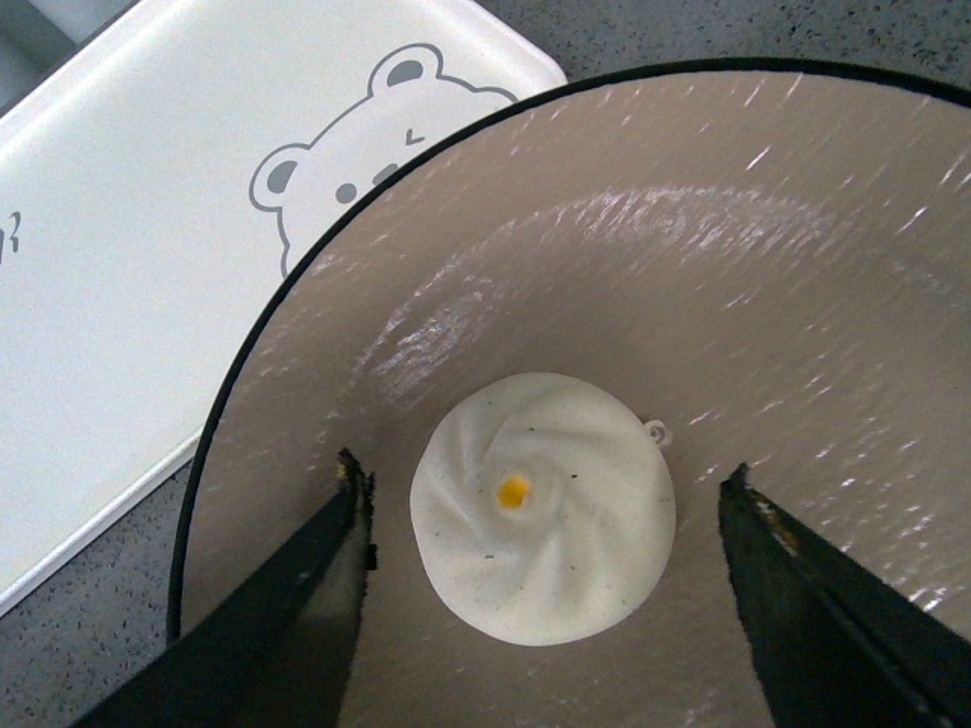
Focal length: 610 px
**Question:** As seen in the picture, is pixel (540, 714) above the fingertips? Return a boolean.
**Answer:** false

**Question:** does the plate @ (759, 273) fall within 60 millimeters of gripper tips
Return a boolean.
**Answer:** false

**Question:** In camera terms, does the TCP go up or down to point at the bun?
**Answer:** down

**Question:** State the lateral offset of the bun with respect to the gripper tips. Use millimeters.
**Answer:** right 3 millimeters

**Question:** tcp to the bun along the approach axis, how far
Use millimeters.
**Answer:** 12 millimeters

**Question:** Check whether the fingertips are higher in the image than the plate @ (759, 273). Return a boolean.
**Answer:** false

